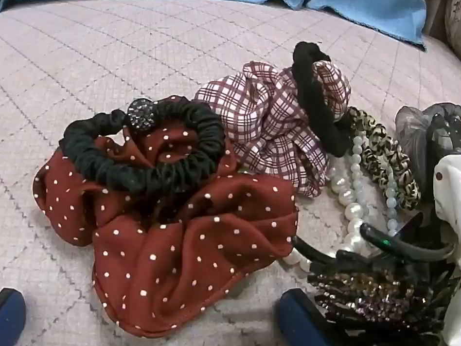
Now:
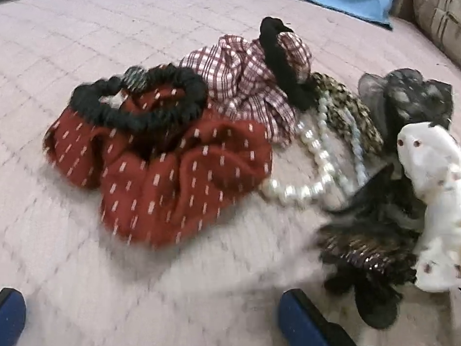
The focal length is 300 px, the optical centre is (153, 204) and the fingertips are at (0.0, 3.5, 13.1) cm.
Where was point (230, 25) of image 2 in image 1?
[257, 42]
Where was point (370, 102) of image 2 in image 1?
[409, 142]
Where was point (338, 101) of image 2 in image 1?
[376, 146]
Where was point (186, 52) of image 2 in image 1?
[205, 79]
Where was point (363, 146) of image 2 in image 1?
[398, 199]
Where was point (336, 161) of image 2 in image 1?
[368, 214]
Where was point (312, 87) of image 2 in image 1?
[347, 125]
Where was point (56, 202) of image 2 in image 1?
[47, 253]
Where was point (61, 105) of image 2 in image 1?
[59, 136]
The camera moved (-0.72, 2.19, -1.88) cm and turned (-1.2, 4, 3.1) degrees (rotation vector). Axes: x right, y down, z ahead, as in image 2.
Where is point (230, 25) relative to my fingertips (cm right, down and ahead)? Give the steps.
In image 1: (257, 42)
Lens distortion: too large to triangulate
Depth by eye ≈ 24.2 cm
Right of the camera ≈ 7.4 cm
Down from the camera ≈ -17.1 cm
Offset = (right, down, depth) - fingertips = (7.4, -17.1, 24.2) - (0.0, 3.5, 13.1) = (7.4, -20.6, 11.1) cm
Between the fingers? no
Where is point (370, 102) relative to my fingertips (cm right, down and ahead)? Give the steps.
In image 1: (409, 142)
Lens distortion: too large to triangulate
Depth by eye ≈ 14.8 cm
Right of the camera ≈ 14.1 cm
Down from the camera ≈ -6.6 cm
Offset = (right, down, depth) - fingertips = (14.1, -6.6, 14.8) - (0.0, 3.5, 13.1) = (14.1, -10.1, 1.7) cm
Between the fingers? no
